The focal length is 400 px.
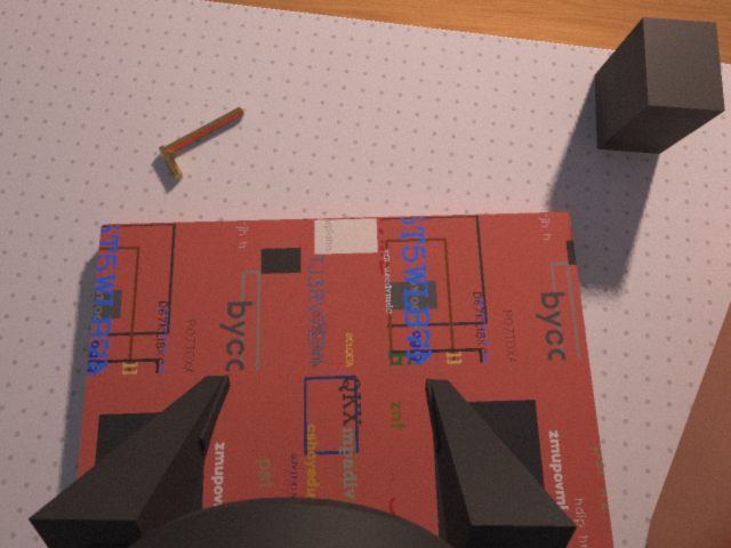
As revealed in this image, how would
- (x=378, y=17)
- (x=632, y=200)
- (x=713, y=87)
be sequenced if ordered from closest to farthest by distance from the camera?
(x=713, y=87)
(x=632, y=200)
(x=378, y=17)

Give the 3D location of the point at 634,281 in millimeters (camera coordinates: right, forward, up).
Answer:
(113, 170, -3)

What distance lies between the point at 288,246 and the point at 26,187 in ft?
0.39

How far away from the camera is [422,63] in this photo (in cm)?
18.8

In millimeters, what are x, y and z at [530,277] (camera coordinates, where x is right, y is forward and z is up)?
(65, 160, -2)

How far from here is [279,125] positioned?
7.15 inches

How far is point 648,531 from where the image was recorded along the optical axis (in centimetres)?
15.2

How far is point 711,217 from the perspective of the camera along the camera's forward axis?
0.17 metres

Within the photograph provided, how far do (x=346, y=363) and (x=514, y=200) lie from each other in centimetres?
10.0

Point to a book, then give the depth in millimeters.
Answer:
(351, 353), 154 millimeters

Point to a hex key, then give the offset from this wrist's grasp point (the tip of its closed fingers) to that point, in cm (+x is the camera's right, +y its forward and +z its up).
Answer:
(193, 137), offset (-6.3, 5.0, 9.3)

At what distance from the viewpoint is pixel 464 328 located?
0.16 metres

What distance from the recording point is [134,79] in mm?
185

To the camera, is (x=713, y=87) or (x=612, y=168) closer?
(x=713, y=87)

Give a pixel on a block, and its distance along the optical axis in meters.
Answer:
(658, 86), 0.150 meters

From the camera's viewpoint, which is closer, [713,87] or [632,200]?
[713,87]

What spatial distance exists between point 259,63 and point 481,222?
0.410 ft

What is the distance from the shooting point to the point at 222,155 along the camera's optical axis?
0.585ft

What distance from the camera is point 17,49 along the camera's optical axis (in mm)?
187

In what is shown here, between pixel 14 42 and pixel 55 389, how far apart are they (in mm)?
161
